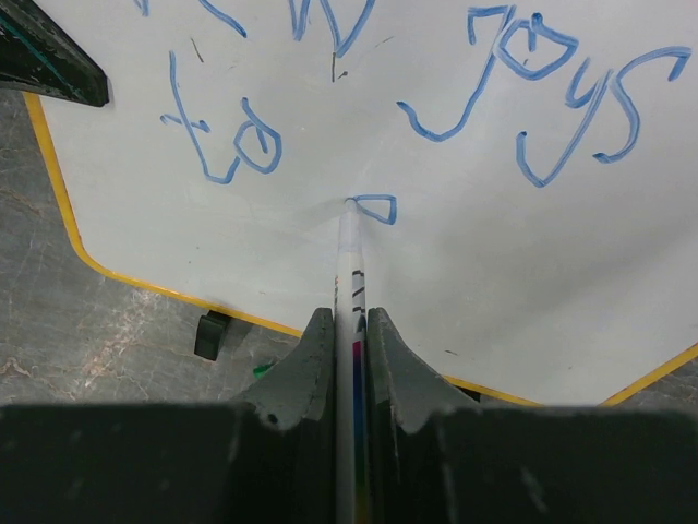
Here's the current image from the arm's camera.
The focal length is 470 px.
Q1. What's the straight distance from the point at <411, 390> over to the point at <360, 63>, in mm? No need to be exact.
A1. 103mm

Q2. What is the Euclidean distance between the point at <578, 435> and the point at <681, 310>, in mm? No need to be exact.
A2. 198mm

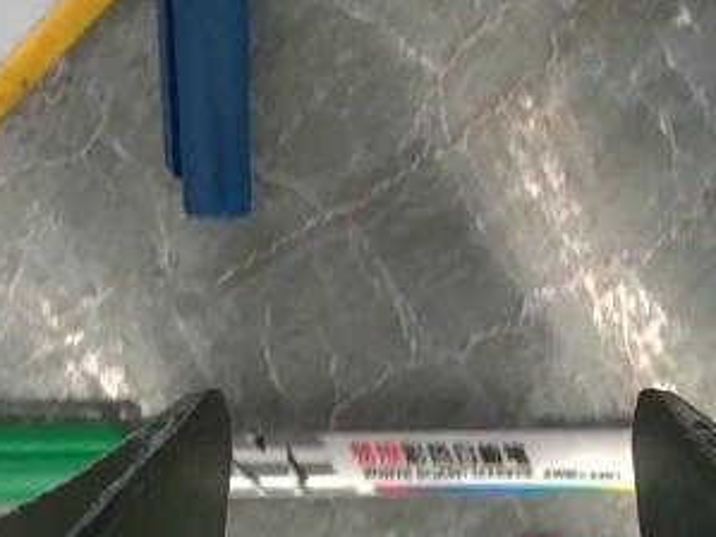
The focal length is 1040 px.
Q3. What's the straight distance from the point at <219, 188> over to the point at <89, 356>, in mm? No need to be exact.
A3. 38mm

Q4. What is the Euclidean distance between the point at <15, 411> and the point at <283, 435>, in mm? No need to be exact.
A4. 46mm

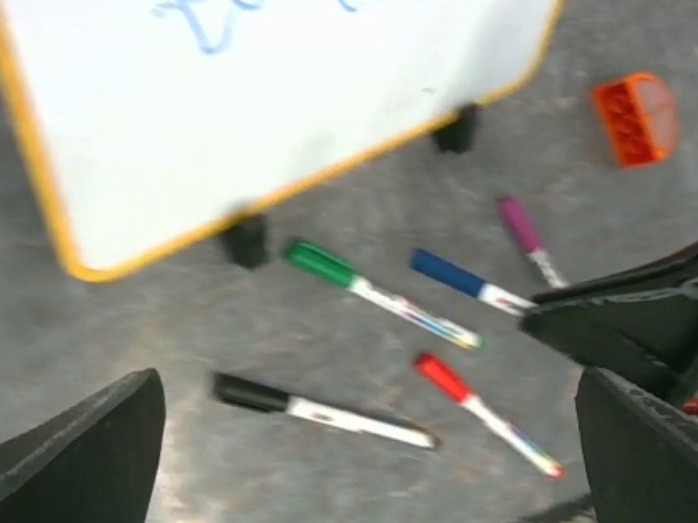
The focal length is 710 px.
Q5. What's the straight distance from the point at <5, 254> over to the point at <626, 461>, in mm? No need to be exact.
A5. 279mm

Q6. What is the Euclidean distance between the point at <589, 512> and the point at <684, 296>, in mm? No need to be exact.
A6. 254mm

